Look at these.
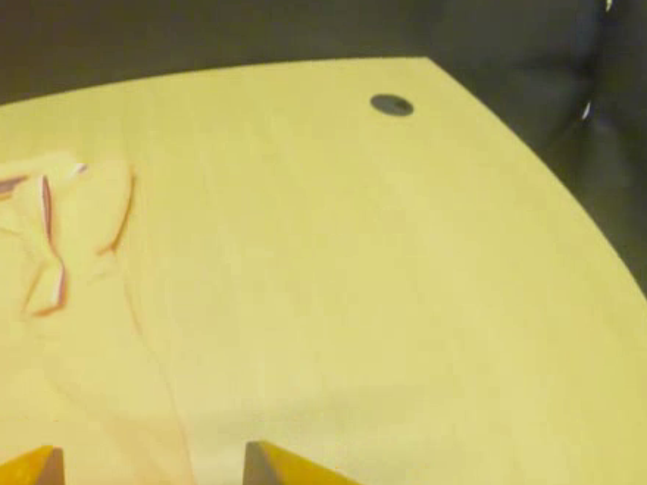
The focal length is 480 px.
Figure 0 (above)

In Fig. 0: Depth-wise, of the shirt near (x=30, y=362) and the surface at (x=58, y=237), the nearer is the shirt near (x=30, y=362).
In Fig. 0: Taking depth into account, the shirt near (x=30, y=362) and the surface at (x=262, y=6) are 22.4 in apart.
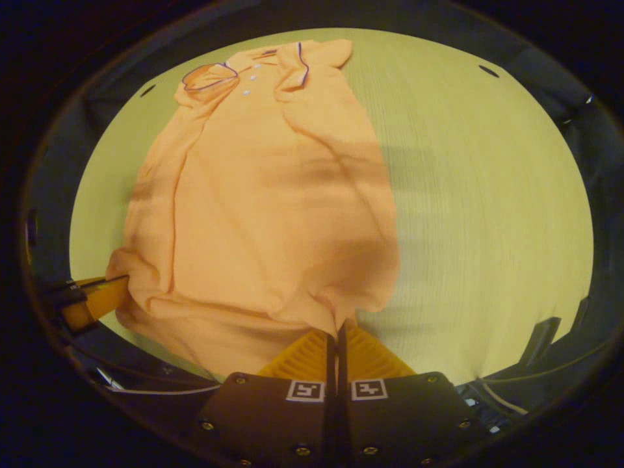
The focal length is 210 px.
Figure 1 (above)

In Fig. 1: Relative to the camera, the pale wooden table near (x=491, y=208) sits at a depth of 5.6 in.
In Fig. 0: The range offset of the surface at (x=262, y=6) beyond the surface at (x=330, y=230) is 6.3 in.
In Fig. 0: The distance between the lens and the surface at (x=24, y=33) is 18.5 in.
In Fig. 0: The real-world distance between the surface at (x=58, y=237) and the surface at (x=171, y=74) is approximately 14.4 in.
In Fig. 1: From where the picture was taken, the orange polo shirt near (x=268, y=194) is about 6.3 in away.
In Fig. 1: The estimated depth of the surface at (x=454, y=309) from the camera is 5.3 in.
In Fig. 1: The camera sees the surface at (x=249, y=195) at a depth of 6.4 in.
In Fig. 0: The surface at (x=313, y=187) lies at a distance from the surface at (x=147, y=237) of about 6.6 in.
